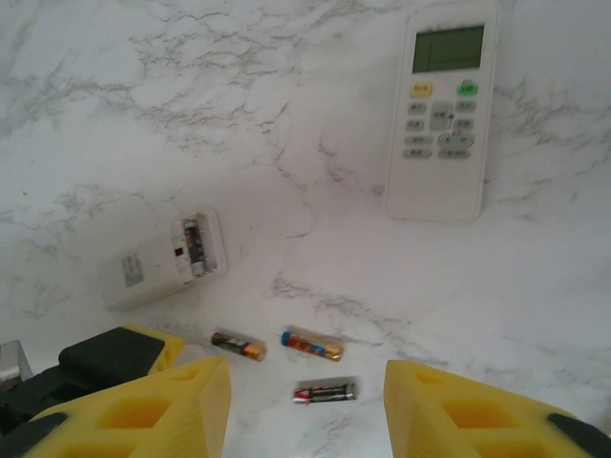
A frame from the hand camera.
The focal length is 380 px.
### Trading the positions of the white remote control and the battery near <251, 350>, which of them, the white remote control or the battery near <251, 350>, moves to the right?
the battery

### Turning the camera which way, right or left, would fail to move the white remote control toward the centre of the frame?
left

### If the screen darkens row by row starting at the bottom, which of the white remote control or the battery near <251, 350> goes dark first?
the battery

